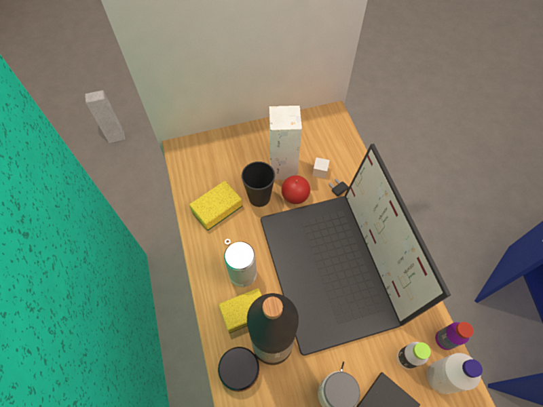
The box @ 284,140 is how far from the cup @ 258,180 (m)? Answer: 0.147
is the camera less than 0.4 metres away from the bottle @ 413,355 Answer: No
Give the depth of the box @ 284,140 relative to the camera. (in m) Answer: 0.938
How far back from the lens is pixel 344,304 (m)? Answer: 0.909
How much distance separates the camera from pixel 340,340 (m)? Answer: 0.871
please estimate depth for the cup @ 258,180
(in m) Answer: 1.039
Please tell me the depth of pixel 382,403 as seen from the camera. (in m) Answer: 0.804
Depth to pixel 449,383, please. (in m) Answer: 0.754
